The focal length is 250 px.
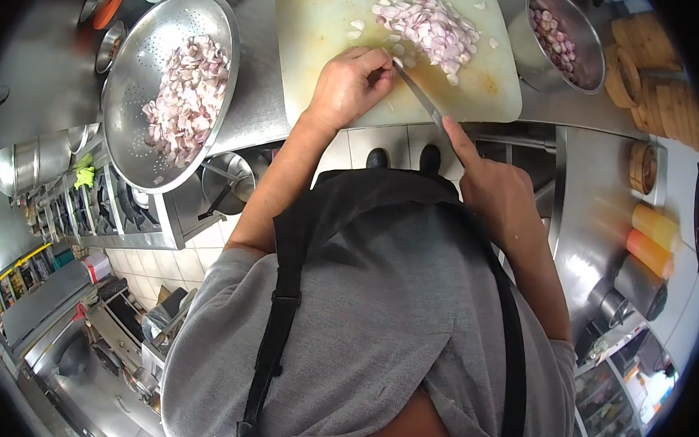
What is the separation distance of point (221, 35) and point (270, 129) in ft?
0.700

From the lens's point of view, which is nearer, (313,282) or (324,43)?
(313,282)

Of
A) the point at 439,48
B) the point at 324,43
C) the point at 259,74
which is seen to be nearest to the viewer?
the point at 439,48

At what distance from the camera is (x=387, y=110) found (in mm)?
340

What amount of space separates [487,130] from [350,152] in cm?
71.5

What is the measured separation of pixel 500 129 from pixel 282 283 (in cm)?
116.7

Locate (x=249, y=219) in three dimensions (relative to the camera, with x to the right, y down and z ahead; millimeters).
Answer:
(-133, 2, 310)

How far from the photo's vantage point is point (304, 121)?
1.017 feet

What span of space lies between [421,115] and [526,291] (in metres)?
0.281

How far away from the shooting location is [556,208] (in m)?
0.401

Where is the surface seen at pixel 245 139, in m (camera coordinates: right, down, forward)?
(-0.191, -0.146, 0.407)

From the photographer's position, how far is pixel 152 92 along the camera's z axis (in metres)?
0.352

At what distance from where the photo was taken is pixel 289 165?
0.312 meters

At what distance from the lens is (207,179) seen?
80.6 centimetres

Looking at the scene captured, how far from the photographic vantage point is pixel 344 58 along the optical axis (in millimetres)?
265

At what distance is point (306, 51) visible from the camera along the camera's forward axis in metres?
0.316

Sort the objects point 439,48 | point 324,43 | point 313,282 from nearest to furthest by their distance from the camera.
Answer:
1. point 313,282
2. point 439,48
3. point 324,43

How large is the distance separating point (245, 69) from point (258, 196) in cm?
27.1

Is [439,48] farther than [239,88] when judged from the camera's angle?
No

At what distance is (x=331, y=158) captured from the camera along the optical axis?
120.0 cm

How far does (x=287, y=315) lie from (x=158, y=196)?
0.722m

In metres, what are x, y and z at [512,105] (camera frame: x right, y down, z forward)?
(0.275, -0.188, 0.309)

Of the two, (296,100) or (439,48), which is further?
(296,100)
